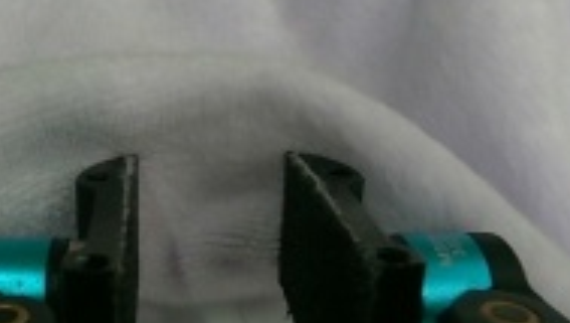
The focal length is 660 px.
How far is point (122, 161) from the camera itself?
103 millimetres

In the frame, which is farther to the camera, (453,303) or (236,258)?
(236,258)

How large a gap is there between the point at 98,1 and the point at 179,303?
0.069 metres

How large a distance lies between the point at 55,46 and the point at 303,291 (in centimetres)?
7.6

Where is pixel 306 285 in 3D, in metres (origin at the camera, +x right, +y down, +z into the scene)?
(0.003, 0.018, 0.096)

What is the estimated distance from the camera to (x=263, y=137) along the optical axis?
121 mm

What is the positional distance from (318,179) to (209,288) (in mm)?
41

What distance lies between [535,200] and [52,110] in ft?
0.274

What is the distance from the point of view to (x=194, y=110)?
0.114m

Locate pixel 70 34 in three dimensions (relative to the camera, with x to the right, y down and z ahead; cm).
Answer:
(-4.6, -2.7, 13.6)

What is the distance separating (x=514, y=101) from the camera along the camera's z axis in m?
0.128

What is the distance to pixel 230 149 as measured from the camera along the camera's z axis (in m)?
0.120

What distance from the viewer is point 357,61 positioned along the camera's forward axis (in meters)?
0.144

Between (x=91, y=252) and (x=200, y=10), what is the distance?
0.085 m

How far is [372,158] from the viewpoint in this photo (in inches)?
4.67

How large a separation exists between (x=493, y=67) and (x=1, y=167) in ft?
0.296

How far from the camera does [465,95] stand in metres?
0.132

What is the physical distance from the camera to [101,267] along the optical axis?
0.071 m

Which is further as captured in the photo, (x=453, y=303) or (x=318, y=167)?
(x=318, y=167)

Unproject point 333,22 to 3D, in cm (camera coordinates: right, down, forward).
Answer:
(0.9, -3.0, 14.7)
